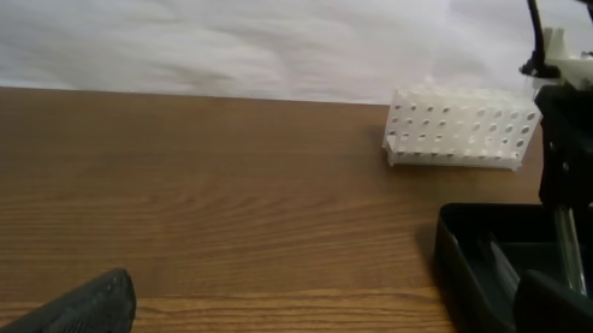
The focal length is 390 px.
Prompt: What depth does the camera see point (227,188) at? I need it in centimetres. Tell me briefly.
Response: Point (227,188) appears at a camera distance of 43.0 cm.

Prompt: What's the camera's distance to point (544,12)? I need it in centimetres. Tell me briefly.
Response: The scene depth at point (544,12) is 58.2 cm.

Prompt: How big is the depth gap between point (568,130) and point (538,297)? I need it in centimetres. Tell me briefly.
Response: Relative to point (538,297), point (568,130) is further back by 15.9 cm.

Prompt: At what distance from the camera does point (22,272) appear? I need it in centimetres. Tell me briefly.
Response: Point (22,272) has a depth from the camera of 32.0 cm.

